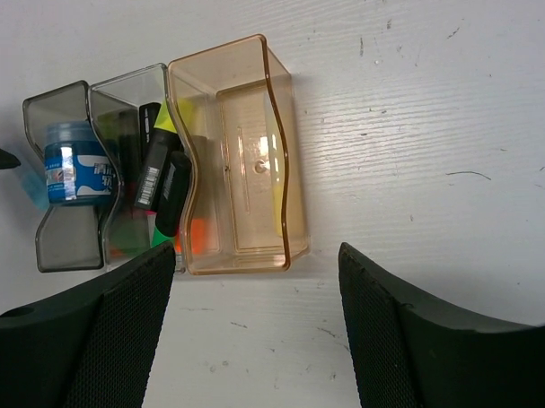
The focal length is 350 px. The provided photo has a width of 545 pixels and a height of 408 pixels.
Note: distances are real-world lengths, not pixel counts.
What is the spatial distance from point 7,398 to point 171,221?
247 mm

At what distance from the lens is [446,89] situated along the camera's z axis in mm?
254

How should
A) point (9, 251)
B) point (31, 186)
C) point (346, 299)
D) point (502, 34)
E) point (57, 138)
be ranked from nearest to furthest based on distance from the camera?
point (346, 299) → point (502, 34) → point (57, 138) → point (31, 186) → point (9, 251)

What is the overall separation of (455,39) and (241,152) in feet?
0.61

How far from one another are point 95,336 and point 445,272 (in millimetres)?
242

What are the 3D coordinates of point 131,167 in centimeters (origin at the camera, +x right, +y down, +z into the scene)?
(-13.4, -3.5, 33.4)

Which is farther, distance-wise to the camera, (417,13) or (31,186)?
(31,186)

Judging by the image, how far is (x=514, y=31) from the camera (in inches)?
9.43

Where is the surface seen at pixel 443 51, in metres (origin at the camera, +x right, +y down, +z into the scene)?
(0.124, -0.111, 0.255)

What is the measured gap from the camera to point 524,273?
0.24 m

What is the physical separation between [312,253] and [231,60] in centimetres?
16.6

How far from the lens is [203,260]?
11.20 inches

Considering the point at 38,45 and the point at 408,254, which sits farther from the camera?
the point at 38,45

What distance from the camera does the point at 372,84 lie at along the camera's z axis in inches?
10.75

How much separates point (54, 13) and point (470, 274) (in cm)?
49.2

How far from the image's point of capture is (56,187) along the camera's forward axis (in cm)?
30.3

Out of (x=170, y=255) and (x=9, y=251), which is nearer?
(x=170, y=255)

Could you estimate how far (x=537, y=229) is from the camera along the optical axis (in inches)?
9.23

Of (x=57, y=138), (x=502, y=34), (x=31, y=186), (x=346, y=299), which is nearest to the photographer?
(x=346, y=299)

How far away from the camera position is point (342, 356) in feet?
0.92

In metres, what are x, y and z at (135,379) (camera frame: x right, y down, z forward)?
(-0.042, 0.054, 0.105)

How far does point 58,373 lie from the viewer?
0.07 m

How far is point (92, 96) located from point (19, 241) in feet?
0.80
